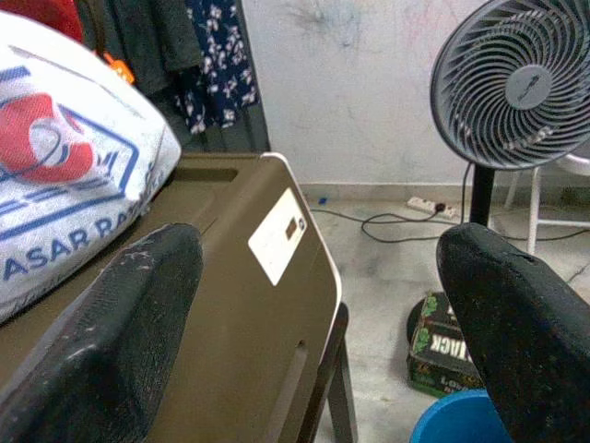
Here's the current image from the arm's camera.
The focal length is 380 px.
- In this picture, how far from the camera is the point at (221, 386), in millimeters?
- 255 mm
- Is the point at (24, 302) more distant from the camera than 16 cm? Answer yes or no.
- yes
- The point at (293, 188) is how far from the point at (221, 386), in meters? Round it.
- 0.21 m
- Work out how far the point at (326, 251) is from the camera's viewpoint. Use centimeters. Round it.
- 44 cm
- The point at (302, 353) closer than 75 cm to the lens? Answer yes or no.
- yes
